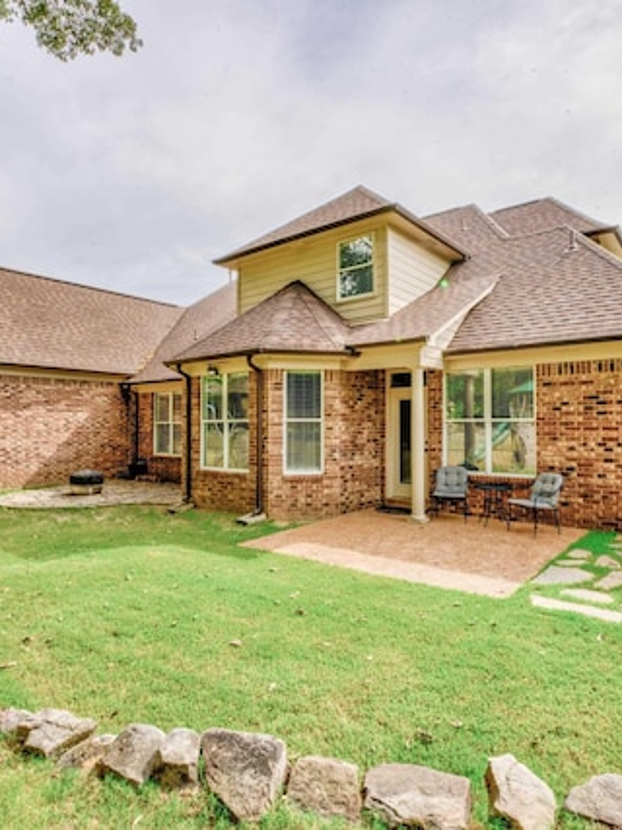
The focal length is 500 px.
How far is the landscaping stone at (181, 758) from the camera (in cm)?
242.0
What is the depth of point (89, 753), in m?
2.592
